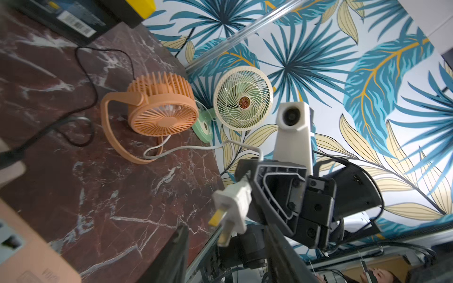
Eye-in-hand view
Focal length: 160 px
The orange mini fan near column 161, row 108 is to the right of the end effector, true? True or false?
False.
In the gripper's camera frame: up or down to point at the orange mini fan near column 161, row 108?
Up.
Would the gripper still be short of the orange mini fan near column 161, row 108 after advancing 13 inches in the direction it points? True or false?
False.
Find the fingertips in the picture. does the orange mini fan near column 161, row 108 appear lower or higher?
Higher.
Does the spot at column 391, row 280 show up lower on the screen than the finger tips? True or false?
True.
